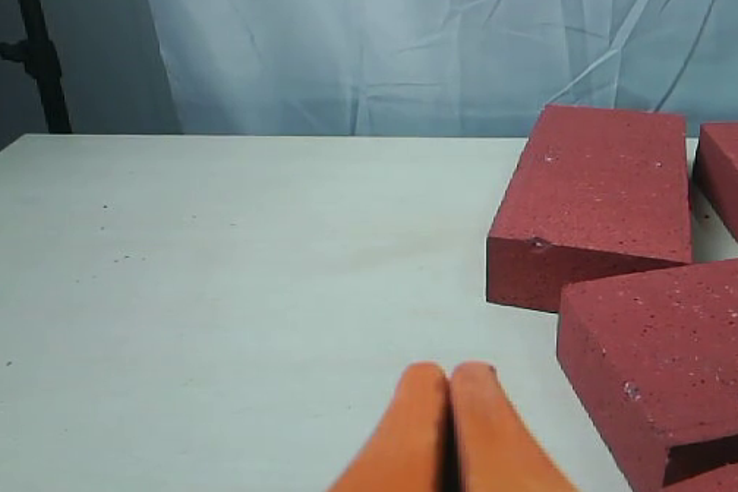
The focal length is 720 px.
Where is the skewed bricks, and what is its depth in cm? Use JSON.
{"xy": [595, 202], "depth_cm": 47.5}
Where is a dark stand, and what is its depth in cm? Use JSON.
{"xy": [38, 57], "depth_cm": 71.9}
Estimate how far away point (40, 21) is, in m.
0.701
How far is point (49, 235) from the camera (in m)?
0.537
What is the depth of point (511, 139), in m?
0.690
